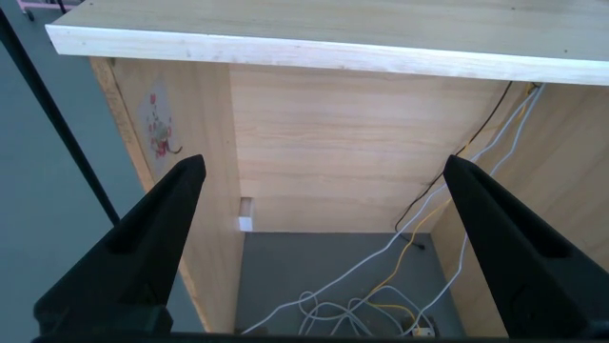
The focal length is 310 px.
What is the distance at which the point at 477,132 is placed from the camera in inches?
34.76

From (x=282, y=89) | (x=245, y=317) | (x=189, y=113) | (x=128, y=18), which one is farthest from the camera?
(x=245, y=317)

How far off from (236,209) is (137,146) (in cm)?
64.0

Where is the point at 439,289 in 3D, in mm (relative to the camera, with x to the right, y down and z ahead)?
(490, 382, 1121)

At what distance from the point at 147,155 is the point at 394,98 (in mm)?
649

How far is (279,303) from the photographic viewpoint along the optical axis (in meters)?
1.044

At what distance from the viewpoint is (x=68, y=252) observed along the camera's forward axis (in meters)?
1.058

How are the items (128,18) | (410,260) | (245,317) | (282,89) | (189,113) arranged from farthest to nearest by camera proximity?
(410,260) → (245,317) → (282,89) → (189,113) → (128,18)

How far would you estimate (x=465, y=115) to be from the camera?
847 mm

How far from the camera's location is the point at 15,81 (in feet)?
4.906

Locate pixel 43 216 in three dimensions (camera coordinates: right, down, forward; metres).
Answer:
(-0.910, 0.123, 1.121)

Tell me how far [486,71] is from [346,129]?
0.633 metres

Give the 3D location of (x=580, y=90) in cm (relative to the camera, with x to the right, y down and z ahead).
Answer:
(59.3, -19.3, 66.3)

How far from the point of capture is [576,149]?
674 millimetres

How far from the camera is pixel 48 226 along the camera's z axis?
110.2cm

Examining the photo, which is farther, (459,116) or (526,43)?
(459,116)

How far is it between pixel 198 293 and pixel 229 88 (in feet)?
1.481

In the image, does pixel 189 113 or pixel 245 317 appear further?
pixel 245 317

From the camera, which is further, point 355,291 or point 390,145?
point 355,291

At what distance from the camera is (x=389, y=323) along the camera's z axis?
1.043m

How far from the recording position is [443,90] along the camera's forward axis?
79.0 centimetres

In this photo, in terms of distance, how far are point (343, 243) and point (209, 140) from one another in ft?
2.498

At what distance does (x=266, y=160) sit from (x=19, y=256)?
870 millimetres
